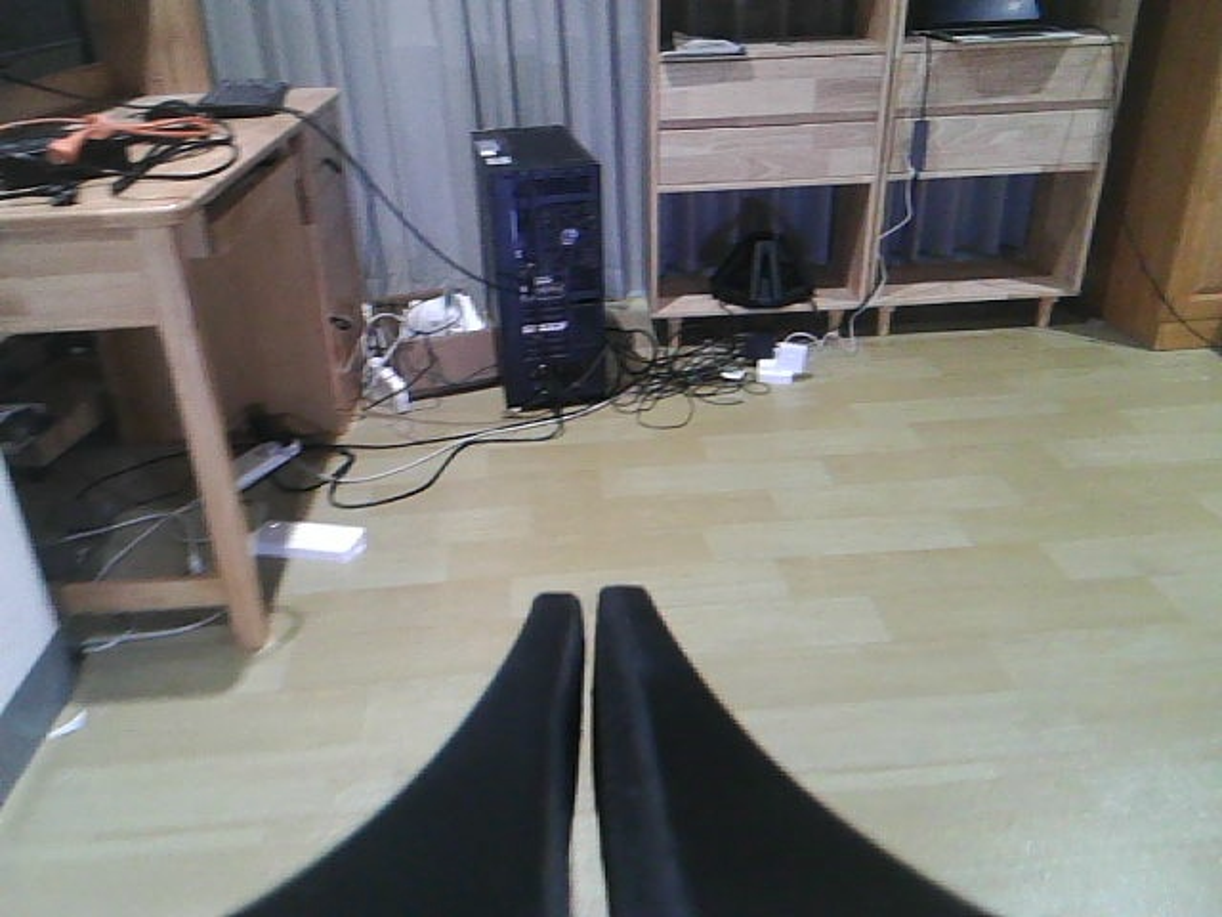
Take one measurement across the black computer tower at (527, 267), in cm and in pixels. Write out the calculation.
Physical span ≈ 27.1 cm
Edges: (486, 271), (602, 261)
Apparent span = √((602 - 486)² + (271 - 261)²) = 116 px
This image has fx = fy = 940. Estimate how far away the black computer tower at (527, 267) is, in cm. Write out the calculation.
Depth = focal length × physical span / apparent span = 940 × 27.1 / 116 = 219.6 cm
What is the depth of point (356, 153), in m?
2.713
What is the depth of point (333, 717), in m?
1.400
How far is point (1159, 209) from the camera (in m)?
2.434
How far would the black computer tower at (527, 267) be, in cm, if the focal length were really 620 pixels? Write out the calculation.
Depth = focal length × physical span / apparent span = 620 × 27.1 / 116 = 144.8 cm
